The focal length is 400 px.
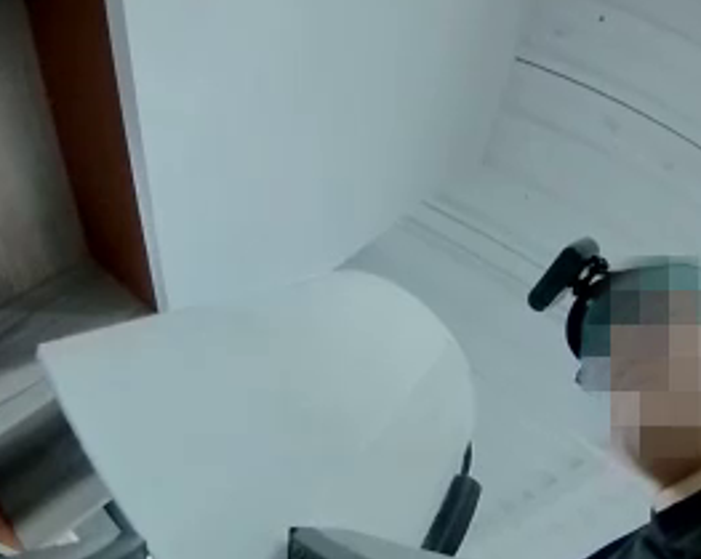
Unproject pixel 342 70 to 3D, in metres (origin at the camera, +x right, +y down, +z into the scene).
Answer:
(0.000, -0.319, 0.607)

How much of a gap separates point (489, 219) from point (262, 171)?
4.641 feet

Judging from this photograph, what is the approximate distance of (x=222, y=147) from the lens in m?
0.47

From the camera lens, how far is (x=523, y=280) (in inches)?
70.64

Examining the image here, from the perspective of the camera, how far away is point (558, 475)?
6.395ft

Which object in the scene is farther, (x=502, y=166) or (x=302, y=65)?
(x=502, y=166)

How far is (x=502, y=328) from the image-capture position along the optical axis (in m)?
1.93

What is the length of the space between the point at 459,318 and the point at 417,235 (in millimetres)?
454

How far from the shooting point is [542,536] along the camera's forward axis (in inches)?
80.69

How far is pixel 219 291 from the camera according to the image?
60.6cm

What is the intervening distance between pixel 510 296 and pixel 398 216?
0.96 meters

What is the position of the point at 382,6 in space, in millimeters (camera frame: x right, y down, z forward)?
(71, -434, 616)

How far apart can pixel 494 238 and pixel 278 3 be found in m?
1.53

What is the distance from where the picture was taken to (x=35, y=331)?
0.28 metres

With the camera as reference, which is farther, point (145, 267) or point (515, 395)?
point (515, 395)

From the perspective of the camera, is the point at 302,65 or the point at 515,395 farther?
the point at 515,395

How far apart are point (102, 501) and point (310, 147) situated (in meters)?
0.60

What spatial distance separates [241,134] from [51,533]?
0.56 meters

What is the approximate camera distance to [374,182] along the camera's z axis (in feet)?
2.93

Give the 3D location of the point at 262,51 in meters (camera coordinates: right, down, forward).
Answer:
(-0.091, -0.276, 0.455)

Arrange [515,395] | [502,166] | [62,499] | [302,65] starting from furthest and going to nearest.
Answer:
[515,395]
[502,166]
[302,65]
[62,499]

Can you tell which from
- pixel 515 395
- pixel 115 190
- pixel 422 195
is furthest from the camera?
pixel 515 395

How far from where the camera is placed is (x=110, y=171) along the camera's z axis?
256mm
